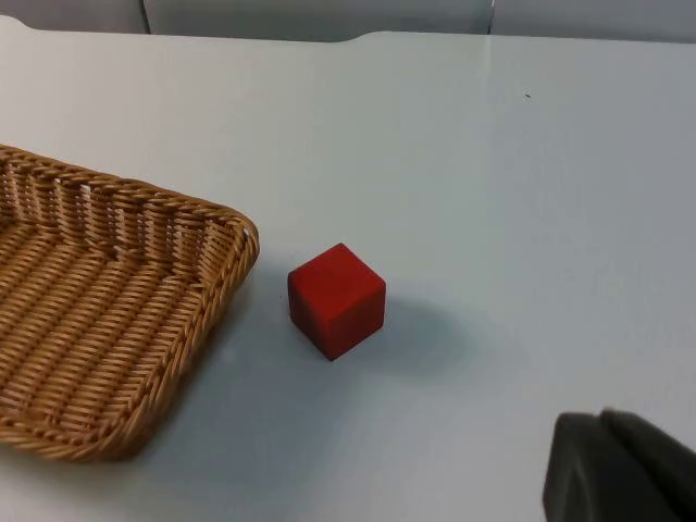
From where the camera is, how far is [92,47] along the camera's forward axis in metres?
0.75

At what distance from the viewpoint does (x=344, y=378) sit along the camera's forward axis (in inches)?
18.12

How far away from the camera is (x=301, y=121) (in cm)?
65.6

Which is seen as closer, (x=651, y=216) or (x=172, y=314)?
(x=172, y=314)

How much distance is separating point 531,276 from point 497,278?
0.088ft

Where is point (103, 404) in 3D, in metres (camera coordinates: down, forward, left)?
(0.081, 0.433, 0.158)

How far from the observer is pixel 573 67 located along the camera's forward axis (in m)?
0.72

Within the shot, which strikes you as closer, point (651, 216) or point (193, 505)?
point (193, 505)

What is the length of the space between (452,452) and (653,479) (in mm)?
341

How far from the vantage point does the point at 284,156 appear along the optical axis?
621 mm

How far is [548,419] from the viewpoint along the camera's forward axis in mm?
440

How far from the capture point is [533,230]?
0.56 metres

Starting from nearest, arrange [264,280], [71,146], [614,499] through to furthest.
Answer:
[614,499] < [264,280] < [71,146]

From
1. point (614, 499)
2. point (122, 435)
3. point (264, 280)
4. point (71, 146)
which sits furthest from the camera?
point (71, 146)

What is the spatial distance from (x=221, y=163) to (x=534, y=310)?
0.31m

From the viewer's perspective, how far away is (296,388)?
0.46 metres

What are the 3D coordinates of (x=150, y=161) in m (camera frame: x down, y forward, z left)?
(-0.109, 0.614, 0.181)

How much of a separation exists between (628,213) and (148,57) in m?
0.52

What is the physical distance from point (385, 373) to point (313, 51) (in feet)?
1.41

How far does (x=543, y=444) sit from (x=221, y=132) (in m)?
0.41

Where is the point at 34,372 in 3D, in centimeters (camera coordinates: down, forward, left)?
(6.3, 45.2, 21.1)

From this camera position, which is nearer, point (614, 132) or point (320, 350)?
point (320, 350)

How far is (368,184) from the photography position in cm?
59.5
